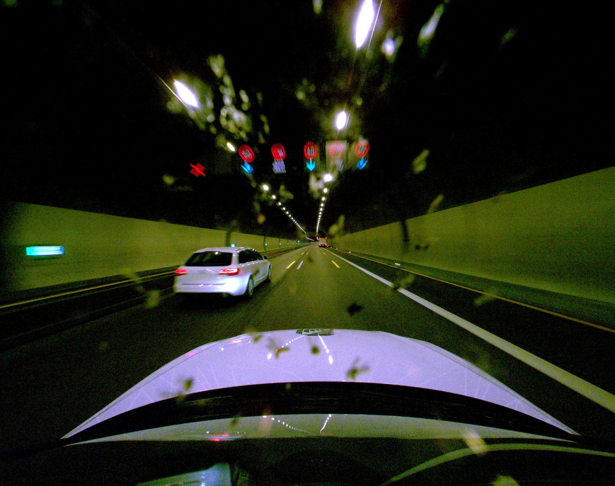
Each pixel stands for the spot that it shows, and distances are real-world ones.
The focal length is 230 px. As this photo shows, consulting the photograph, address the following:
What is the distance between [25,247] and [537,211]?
16.8m

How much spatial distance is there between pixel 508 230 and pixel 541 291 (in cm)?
244

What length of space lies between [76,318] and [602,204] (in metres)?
11.6

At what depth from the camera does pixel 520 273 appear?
7.30 m

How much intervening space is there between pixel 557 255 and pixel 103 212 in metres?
17.1

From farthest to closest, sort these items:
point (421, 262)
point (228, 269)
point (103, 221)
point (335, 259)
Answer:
point (335, 259), point (421, 262), point (103, 221), point (228, 269)

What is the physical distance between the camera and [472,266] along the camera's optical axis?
9.47 metres

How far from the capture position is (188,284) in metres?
4.45

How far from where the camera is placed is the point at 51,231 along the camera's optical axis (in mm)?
8807

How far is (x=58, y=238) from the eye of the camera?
9083 millimetres

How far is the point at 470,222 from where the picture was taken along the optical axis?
32.5 feet

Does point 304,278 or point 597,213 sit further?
point 304,278

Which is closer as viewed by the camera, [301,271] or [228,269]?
[228,269]

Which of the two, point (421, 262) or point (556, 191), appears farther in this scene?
point (421, 262)

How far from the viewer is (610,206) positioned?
5.23m

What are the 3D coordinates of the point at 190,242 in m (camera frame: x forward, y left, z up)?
(18.86, 9.93, -0.10)

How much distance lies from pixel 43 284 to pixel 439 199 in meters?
16.9

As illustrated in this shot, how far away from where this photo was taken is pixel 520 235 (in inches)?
296

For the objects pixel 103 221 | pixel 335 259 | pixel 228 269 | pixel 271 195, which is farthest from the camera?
pixel 271 195

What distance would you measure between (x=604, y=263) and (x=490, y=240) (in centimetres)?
360

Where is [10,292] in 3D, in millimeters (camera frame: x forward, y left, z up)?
(7283, 9538, -1600)

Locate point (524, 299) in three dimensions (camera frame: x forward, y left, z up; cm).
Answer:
(566, -523, -141)

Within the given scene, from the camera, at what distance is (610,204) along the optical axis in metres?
5.22
